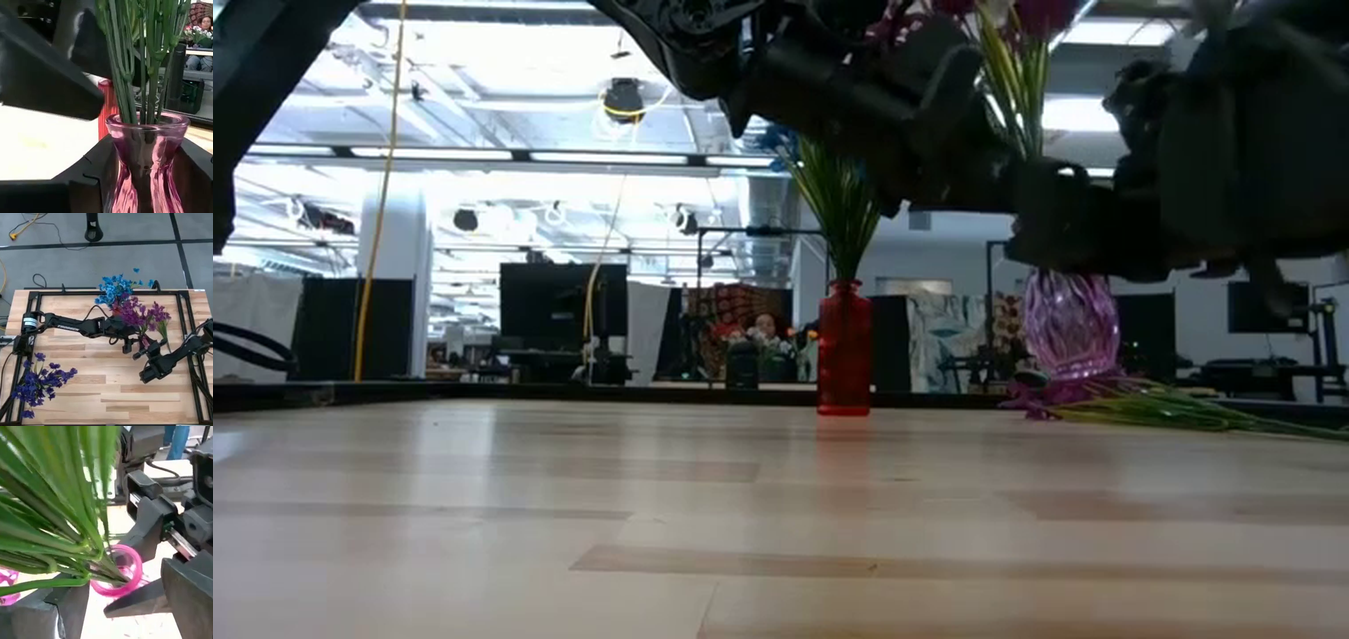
The estimated depth of the spot at pixel [96, 63] from the camera is 12cm.
The difference in camera distance, the spot at pixel [14, 116] minus the spot at pixel [54, 196], is 43cm.
Measured from the camera, the spot at pixel [11, 148] is 34cm away.
